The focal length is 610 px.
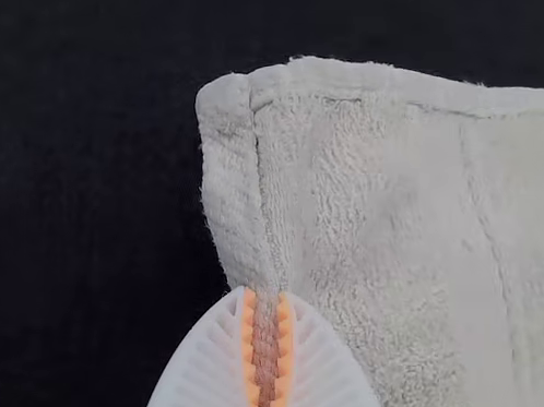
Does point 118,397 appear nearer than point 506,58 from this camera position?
Yes

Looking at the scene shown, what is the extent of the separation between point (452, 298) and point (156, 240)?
7.5 centimetres

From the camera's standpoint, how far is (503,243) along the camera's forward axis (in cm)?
14.5

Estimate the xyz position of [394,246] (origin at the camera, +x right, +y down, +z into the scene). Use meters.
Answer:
(0.028, 0.010, 0.137)

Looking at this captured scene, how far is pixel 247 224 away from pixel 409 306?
0.04 meters

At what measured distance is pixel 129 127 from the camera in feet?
0.53

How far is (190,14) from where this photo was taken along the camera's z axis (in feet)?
0.59

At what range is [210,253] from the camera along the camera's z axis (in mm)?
145

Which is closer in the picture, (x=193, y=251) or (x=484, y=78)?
(x=193, y=251)

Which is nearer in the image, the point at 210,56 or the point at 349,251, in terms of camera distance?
the point at 349,251

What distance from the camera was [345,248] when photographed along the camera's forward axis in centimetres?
13.4

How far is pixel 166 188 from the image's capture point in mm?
158

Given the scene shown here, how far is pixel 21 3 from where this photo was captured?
0.17 metres

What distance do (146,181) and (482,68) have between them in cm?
12.2

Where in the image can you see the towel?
(366, 213)

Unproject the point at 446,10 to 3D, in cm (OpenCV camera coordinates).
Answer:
(6.5, -7.2, 20.5)

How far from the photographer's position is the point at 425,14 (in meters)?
0.20

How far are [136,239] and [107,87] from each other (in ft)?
0.15
